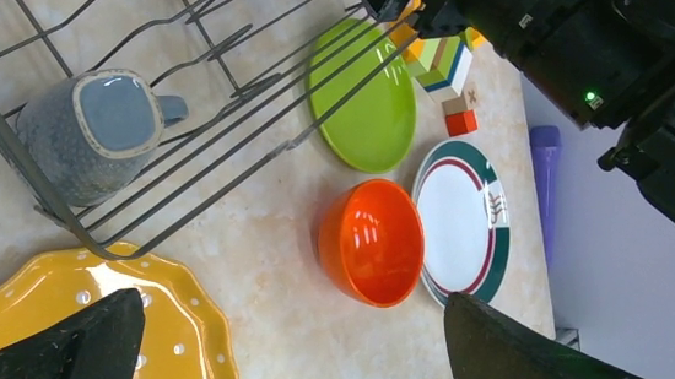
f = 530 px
The grey printed ceramic mug located at [91, 126]: move left or right to align with the gripper? Right
Should the robot move its gripper left or right to get away from the bowl located at [373, 237]? Left
Which vertical direction in the frame gets the bowl located at [373, 237] over to the grey printed ceramic mug located at [91, 126]? Up
